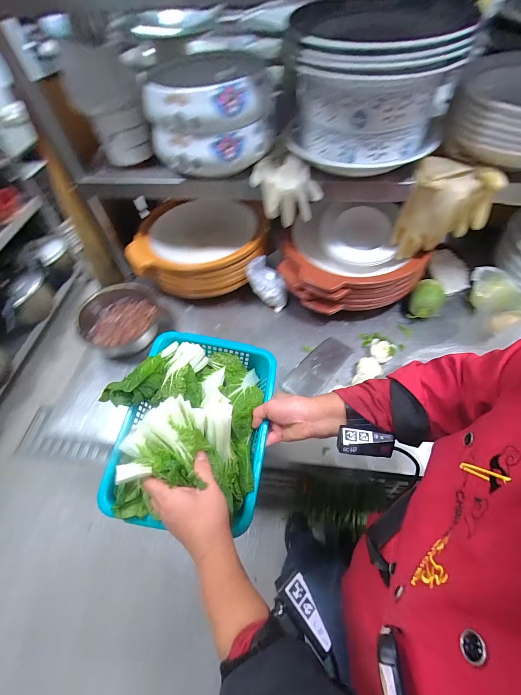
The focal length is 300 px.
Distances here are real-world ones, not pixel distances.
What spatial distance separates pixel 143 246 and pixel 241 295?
287mm

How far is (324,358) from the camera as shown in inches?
29.60

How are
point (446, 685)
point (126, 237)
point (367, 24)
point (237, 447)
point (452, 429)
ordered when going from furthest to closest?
point (126, 237), point (367, 24), point (237, 447), point (452, 429), point (446, 685)

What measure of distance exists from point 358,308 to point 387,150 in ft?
1.125

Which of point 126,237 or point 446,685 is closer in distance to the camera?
point 446,685

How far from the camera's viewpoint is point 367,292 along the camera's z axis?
0.728 m

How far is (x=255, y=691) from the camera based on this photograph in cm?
24.3

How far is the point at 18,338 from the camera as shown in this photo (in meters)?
1.632

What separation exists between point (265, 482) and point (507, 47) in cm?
134.4

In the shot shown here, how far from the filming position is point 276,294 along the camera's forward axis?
32.73 inches

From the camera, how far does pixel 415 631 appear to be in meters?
0.186

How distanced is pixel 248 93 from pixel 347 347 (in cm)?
57.2

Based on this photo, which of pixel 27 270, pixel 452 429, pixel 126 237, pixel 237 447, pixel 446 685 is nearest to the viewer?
pixel 446 685

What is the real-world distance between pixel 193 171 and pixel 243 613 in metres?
0.724

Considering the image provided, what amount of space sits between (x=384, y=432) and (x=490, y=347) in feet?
1.265

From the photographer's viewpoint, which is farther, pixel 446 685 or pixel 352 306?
pixel 352 306

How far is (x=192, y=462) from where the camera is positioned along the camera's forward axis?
386 millimetres

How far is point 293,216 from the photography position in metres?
0.703

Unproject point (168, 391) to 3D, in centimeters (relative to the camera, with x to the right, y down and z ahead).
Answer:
(-14.3, 6.9, 46.2)

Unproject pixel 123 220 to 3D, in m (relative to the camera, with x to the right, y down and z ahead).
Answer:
(-0.489, -0.453, 1.060)

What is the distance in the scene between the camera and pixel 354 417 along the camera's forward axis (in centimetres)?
41.1

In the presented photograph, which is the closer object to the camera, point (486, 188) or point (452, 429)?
point (452, 429)

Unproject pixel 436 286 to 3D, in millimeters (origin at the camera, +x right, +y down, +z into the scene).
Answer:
(466, -161, 788)
